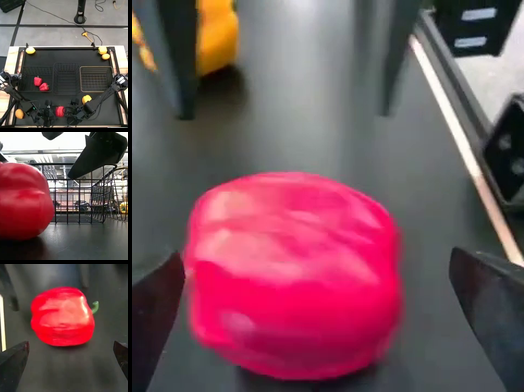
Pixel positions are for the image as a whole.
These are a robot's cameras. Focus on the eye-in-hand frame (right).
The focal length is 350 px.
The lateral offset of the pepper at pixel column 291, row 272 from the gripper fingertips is 0.9 centimeters to the left.
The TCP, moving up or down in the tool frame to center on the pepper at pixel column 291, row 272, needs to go 0.5 centimeters down.
